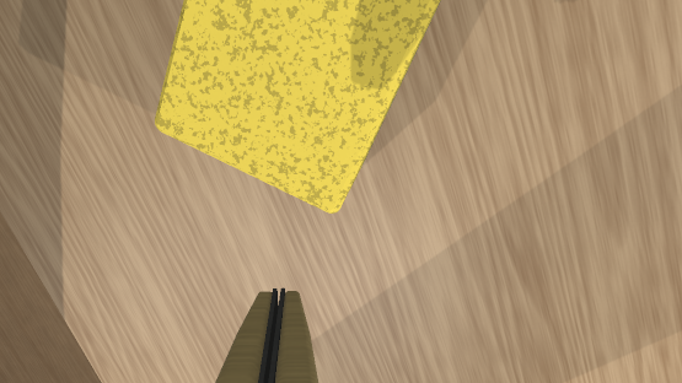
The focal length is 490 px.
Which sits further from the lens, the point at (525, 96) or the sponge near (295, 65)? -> the point at (525, 96)
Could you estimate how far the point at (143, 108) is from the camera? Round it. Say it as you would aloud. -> twenty centimetres
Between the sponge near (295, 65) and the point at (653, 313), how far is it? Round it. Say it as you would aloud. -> sixteen centimetres
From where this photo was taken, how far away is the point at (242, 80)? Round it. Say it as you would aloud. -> fourteen centimetres
